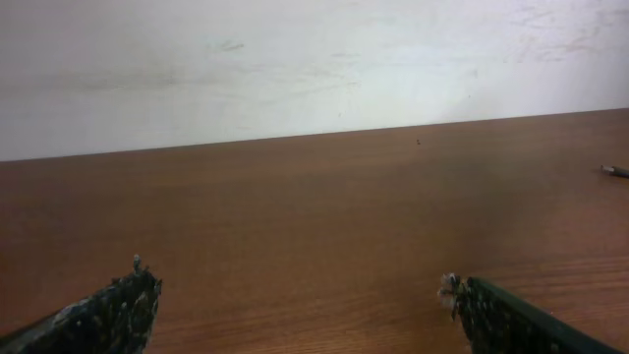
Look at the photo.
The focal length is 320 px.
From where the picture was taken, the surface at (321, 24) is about 53.7 cm away.
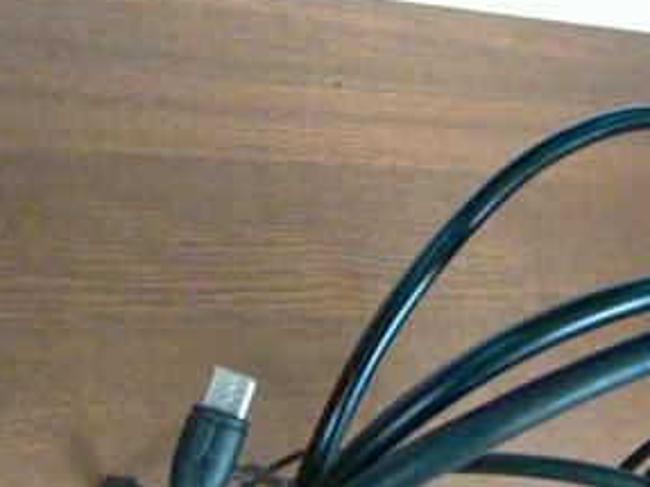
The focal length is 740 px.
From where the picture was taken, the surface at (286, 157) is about 49.2 cm away.
